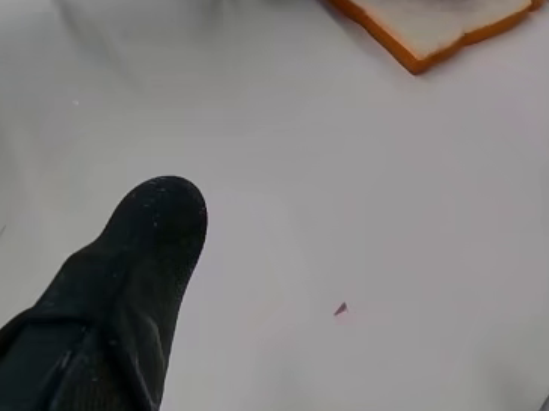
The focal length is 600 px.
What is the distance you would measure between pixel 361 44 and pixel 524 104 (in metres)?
0.100

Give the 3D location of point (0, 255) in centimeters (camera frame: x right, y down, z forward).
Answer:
(-11.6, 2.1, 26.7)

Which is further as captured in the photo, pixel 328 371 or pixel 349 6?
pixel 349 6

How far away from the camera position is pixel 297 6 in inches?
14.30

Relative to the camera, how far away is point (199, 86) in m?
0.323

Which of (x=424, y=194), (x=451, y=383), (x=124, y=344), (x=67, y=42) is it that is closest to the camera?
(x=124, y=344)

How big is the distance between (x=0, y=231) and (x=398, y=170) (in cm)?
18.4

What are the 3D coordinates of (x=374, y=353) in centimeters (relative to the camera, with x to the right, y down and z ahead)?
(4.0, 5.9, 23.6)

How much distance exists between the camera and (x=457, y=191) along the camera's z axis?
0.281m

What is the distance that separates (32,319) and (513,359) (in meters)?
0.208

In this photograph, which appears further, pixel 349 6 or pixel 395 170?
pixel 349 6

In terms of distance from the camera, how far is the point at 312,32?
350 mm

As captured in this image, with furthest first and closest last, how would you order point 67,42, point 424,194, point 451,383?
point 67,42 > point 424,194 > point 451,383

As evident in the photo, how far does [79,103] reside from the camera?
31.7 cm

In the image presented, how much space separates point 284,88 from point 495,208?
0.129 m

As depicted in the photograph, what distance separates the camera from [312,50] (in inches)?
13.41

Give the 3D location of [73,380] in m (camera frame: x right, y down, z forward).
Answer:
(-0.021, 0.018, 0.064)

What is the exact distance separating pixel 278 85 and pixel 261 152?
50mm

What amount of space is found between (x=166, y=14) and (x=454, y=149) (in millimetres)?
189

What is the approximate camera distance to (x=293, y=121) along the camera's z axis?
1.011 feet

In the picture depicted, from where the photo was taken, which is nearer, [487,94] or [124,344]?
[124,344]

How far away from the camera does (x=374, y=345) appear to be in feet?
0.780

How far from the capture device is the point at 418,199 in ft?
0.913
